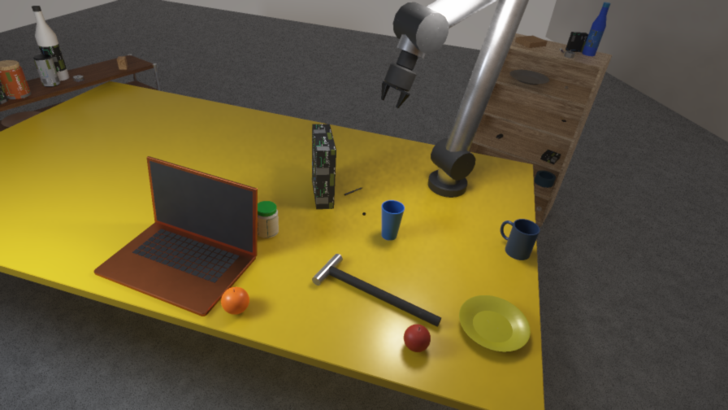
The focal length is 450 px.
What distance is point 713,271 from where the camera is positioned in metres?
2.349

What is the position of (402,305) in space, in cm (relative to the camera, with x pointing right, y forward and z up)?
(9.6, 112.5, -25.0)

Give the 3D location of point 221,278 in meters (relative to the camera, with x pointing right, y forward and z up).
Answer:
(-0.368, 1.165, -0.190)

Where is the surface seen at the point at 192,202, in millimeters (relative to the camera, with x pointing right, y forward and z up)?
(-469, 1237, 6)

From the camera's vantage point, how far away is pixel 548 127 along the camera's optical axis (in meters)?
2.321

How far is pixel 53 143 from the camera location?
165.7 cm

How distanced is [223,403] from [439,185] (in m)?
1.070

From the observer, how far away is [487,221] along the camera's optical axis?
4.814 ft

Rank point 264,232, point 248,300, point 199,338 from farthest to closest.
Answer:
point 199,338, point 264,232, point 248,300

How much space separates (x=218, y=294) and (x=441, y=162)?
2.704 feet

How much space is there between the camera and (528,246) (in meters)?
1.297

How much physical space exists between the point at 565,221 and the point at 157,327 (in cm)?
218.1

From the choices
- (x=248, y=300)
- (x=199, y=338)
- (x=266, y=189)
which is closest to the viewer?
(x=248, y=300)

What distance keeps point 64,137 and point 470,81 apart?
1.492m

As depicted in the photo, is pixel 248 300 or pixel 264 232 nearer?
pixel 248 300

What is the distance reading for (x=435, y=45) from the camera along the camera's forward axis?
1205 millimetres

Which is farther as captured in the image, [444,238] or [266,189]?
[266,189]

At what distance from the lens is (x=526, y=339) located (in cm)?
106.9

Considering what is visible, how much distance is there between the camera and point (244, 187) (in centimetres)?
115.0

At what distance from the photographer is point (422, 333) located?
1017 millimetres

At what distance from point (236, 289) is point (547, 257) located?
1781 mm

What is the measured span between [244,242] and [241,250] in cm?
3.2

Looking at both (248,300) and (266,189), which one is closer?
(248,300)
